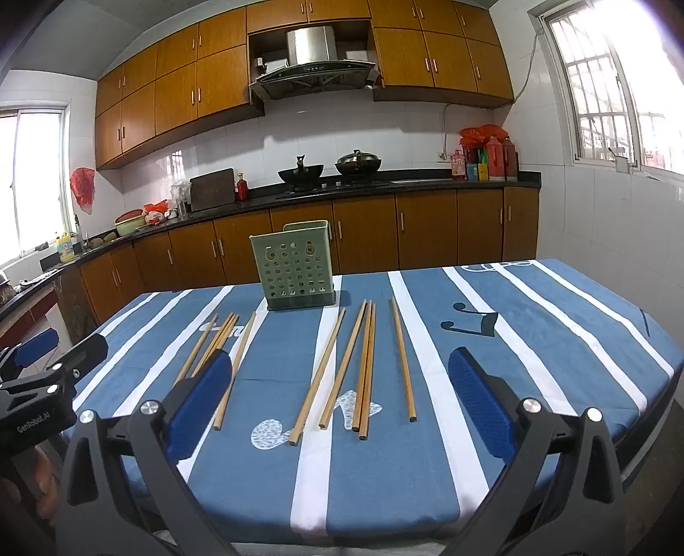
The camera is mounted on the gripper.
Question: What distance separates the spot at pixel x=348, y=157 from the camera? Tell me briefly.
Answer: It's 1.63 m away.

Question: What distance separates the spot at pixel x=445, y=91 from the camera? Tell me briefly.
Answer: It's 1.46 m away.

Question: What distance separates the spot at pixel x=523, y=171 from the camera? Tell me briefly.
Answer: It's 1.59 m away.

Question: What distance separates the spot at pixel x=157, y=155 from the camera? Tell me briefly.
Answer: It's 1.79 m away.

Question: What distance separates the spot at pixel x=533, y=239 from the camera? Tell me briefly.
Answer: It's 1.61 m away.

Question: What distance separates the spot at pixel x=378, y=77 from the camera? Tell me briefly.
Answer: It's 1.46 m away.

